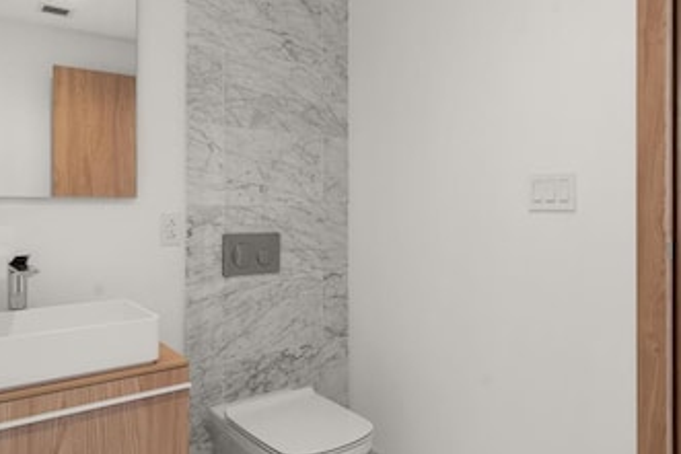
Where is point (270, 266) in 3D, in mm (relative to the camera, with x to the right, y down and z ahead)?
(-285, 164, 2339)

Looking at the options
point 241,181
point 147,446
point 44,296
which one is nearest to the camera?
point 147,446

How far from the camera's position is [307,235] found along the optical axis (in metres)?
2.46

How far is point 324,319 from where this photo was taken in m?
2.52

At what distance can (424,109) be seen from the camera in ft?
7.13

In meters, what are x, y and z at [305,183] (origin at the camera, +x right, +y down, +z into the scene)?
(-0.15, -0.19, 2.45)

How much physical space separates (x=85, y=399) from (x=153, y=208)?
823 millimetres

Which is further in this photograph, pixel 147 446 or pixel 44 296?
pixel 44 296

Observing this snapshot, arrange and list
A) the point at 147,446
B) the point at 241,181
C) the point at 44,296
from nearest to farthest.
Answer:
the point at 147,446 → the point at 44,296 → the point at 241,181

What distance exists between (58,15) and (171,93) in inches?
16.9

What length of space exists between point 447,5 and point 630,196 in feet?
3.38

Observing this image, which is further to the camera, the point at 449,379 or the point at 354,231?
the point at 354,231

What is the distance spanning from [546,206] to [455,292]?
0.52 meters

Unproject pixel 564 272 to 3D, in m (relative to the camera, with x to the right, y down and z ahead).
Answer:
(0.70, 0.14, 1.66)

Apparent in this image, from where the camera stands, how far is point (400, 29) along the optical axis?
89.4 inches

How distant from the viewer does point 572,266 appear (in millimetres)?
1639

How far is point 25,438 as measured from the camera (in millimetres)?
1355

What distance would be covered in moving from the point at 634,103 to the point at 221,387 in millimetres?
1778

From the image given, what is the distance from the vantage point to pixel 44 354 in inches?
55.6

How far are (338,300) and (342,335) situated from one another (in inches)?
6.6

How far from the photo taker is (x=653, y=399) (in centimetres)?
142

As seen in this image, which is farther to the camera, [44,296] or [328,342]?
[328,342]

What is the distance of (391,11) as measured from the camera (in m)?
2.31
